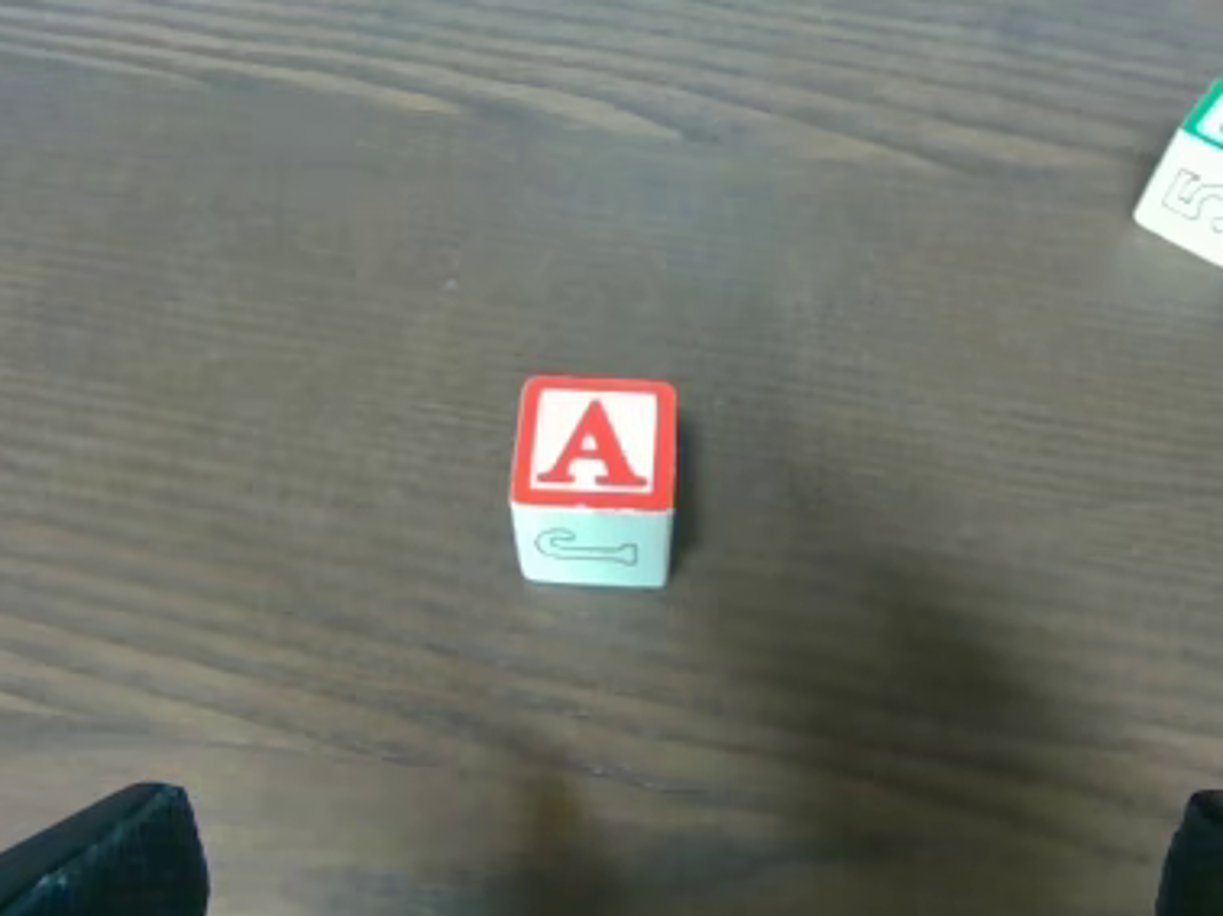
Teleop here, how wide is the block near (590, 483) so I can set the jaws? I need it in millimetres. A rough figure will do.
Maybe 30mm.
